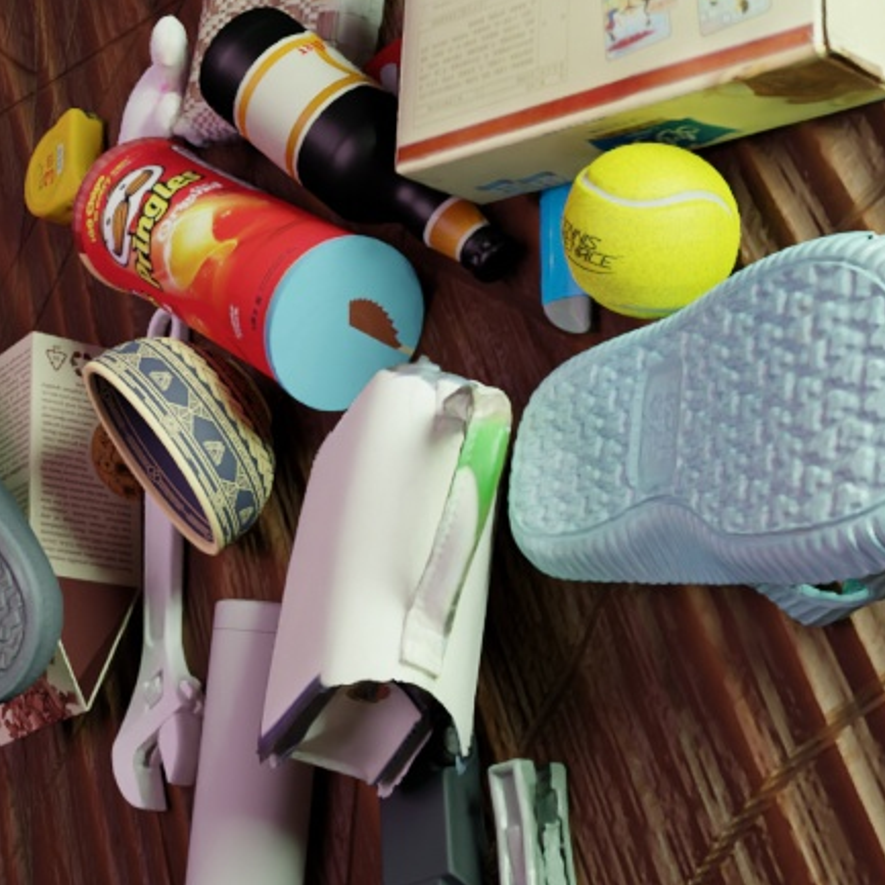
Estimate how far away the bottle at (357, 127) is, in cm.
85.8
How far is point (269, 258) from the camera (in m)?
0.886
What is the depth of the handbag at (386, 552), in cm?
72.4
